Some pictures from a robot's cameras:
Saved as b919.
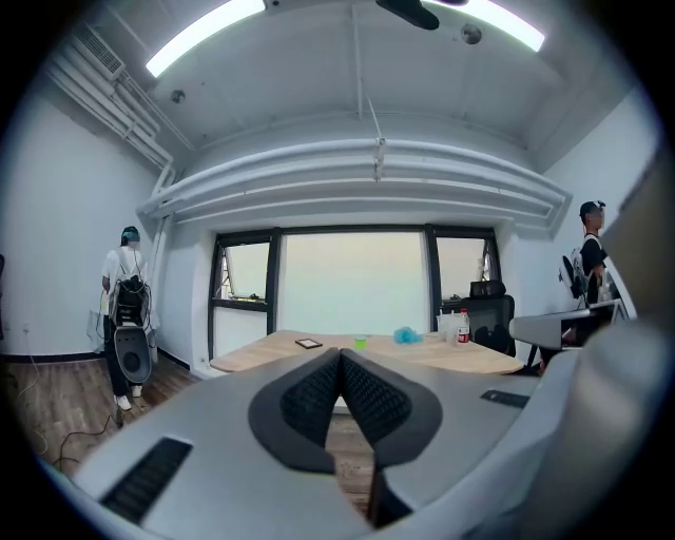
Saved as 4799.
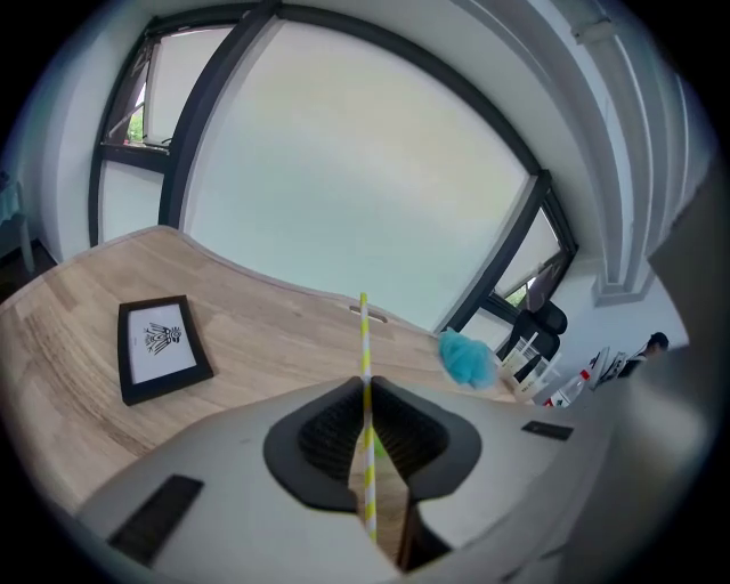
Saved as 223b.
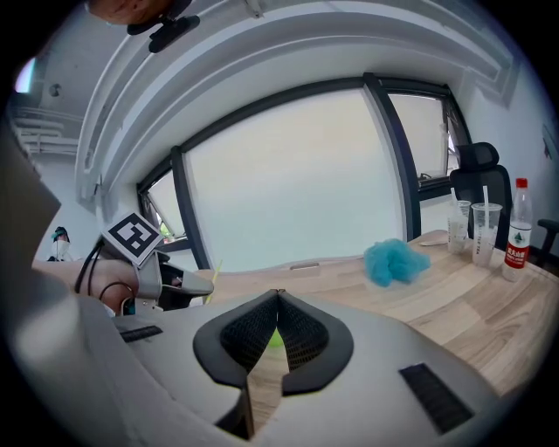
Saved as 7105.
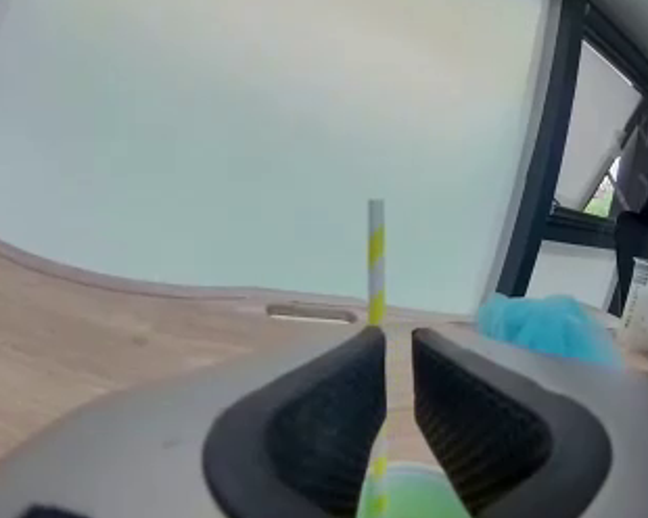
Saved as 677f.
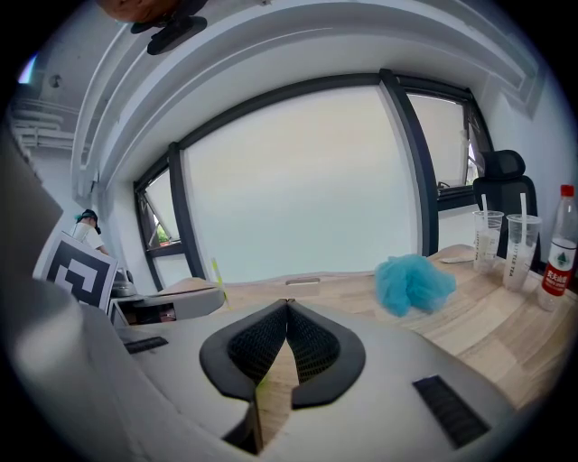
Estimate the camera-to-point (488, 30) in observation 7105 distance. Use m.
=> about 0.7 m
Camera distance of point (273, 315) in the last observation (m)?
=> about 0.1 m
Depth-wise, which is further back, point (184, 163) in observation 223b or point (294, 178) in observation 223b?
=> point (184, 163) in observation 223b
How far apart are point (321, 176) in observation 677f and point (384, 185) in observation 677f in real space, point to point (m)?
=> about 0.4 m
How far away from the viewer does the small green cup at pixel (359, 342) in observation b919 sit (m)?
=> about 0.8 m
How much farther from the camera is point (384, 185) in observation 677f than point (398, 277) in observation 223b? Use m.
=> 0.4 m
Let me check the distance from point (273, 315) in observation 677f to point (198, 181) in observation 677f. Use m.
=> about 1.1 m
